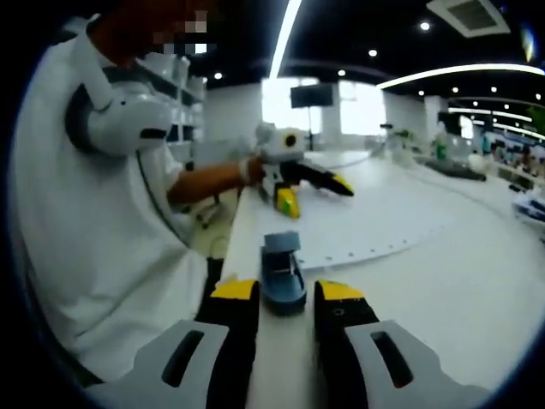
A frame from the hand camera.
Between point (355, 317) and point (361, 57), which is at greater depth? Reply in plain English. Between point (355, 317) and point (361, 57), the greater distance from the camera belongs to point (361, 57).
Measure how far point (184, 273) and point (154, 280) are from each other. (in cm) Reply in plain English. Going straight from point (184, 273) to point (154, 280) covers 6.3 cm.
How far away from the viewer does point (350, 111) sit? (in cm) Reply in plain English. In camera coordinates, point (350, 111) has a depth of 401.5 cm.
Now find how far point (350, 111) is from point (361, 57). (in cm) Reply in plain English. Point (361, 57) and point (350, 111) are 157.7 cm apart.
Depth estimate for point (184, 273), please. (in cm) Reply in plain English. In this image, the depth of point (184, 273) is roughly 26.9 cm.
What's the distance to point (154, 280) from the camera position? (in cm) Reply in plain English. Point (154, 280) appears at a camera distance of 21.2 cm.
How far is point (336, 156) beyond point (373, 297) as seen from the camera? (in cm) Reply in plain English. Measured from the camera, point (336, 156) sits behind point (373, 297) by 75.0 cm.
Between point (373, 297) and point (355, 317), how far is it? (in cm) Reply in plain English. Measured in 3D, the distance from point (355, 317) to point (373, 297) is 6.0 cm.
